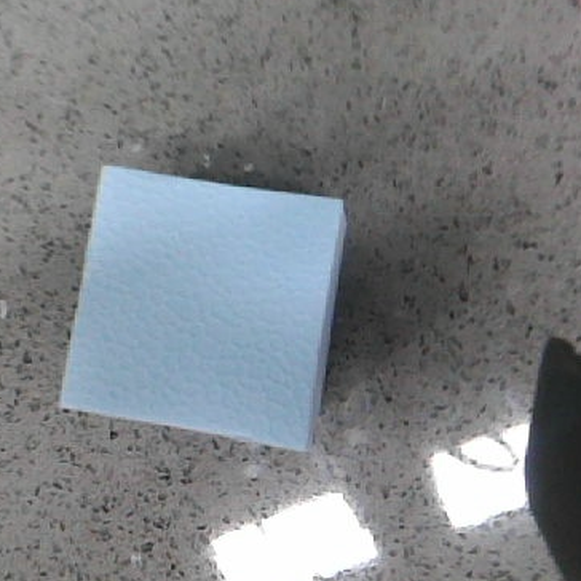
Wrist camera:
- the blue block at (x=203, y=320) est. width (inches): 2.4
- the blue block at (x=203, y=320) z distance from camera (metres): 0.184
